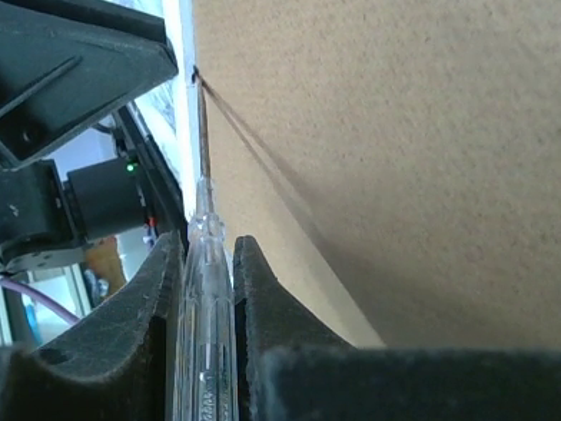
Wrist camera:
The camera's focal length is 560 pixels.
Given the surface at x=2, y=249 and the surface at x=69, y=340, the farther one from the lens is the surface at x=2, y=249.
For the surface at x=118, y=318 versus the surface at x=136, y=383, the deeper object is the surface at x=118, y=318.
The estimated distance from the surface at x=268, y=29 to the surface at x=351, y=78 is 1.4 inches.
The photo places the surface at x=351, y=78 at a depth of 4.2 inches.
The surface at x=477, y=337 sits 3.8 inches from the camera.
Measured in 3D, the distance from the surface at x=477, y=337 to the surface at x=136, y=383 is 2.3 inches.
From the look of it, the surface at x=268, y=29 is 5.2 inches from the camera.
